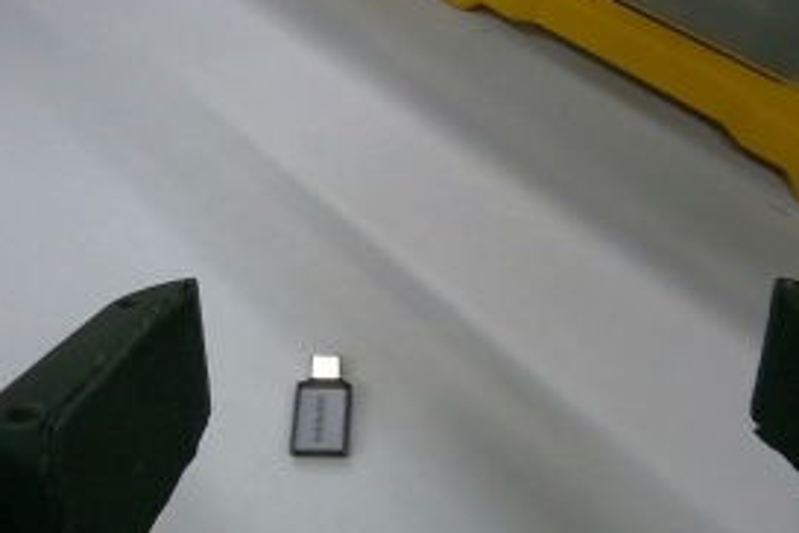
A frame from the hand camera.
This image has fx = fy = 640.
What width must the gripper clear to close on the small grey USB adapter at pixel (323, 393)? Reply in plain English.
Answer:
In reality, the small grey USB adapter at pixel (323, 393) is 1.4 cm wide.
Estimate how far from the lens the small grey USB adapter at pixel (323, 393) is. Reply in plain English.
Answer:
From where the picture was taken, the small grey USB adapter at pixel (323, 393) is about 16.4 cm away.
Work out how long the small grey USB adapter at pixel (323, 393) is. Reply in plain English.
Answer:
In the real world, the longest dimension of the small grey USB adapter at pixel (323, 393) is about 2.6 cm.
